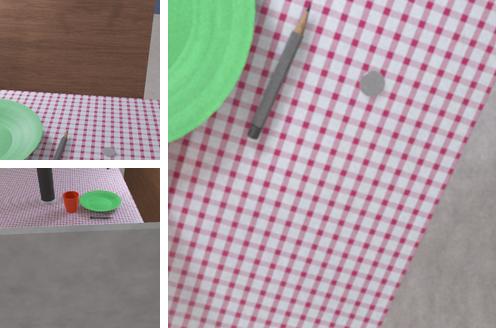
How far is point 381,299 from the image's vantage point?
42.7 cm

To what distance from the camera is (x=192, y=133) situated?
0.347 meters

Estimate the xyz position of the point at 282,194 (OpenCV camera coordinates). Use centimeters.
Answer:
(-4.5, 2.8, 37.7)

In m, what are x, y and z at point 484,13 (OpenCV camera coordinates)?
(0.123, -0.123, 0.349)

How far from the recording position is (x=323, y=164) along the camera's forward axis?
37.3 centimetres

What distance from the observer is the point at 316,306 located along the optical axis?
420 mm

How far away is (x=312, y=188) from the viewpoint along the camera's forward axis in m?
0.379

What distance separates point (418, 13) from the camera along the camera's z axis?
34.2cm

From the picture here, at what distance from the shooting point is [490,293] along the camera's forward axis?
2.669 feet

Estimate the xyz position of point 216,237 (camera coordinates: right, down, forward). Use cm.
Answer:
(-10.8, 6.8, 38.2)

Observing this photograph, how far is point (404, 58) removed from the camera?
0.352 m

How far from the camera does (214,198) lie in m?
0.369
